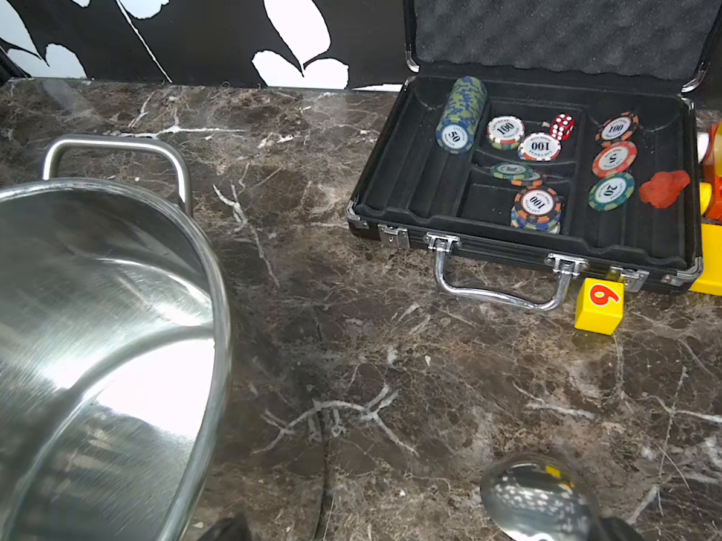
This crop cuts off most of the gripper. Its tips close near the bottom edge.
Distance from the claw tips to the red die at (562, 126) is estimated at 39.4 cm.
